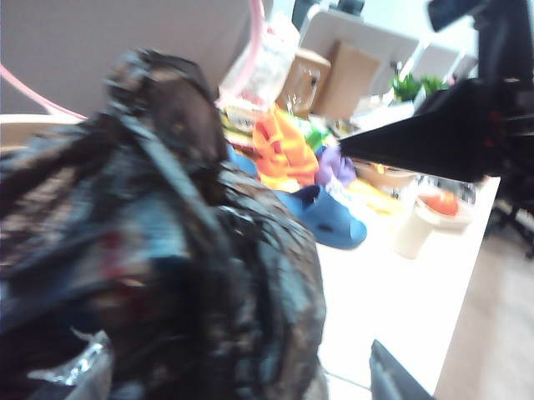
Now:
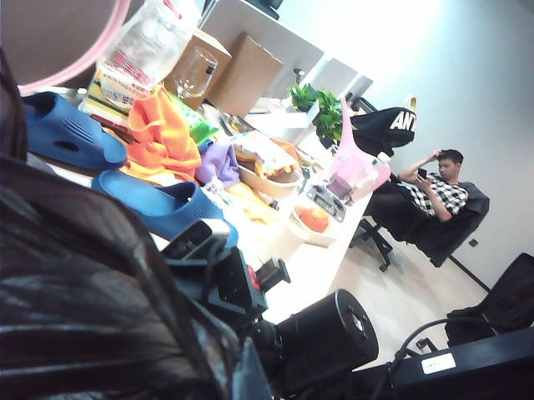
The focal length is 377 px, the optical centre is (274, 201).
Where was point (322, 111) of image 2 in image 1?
[429, 97]
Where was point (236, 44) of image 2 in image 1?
[333, 53]
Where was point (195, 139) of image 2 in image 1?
[311, 146]
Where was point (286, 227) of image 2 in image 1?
[413, 216]
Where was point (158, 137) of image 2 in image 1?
[279, 150]
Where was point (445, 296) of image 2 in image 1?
out of view
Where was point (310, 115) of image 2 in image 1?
[416, 104]
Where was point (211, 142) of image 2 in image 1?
[324, 147]
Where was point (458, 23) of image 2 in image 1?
out of view
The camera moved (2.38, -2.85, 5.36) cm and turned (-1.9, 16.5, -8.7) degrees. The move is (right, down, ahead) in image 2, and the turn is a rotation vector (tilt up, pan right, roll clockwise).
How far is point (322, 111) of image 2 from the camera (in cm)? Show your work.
Match in image 1: (429, 97)
Lens distortion: small
With the camera's turn undone = (429, 97) rotated by (1.9, -16.5, 8.7) degrees = (327, 107)
Parallax in x = 327 - 322 = 5 px, too small to triangulate
Depth by eye ≈ 140.6 cm
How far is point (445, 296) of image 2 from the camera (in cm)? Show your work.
Match in image 1: out of view, so can't triangulate
Depth by eye ≈ 383.9 cm
